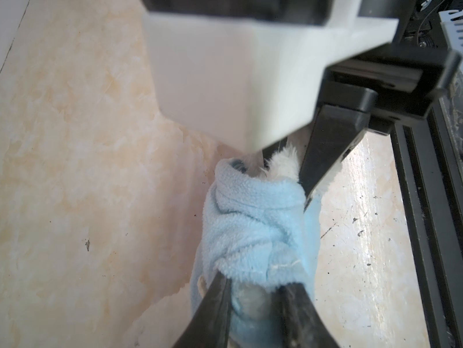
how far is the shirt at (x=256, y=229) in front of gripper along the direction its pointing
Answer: Close to 0.8 centimetres.
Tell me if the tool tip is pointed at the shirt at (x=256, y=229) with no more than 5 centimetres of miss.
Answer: yep
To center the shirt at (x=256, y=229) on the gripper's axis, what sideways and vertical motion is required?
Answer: Go 0.2 centimetres right and 2.2 centimetres up.
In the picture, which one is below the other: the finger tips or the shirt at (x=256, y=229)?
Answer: In the picture, the finger tips are below the shirt at (x=256, y=229).
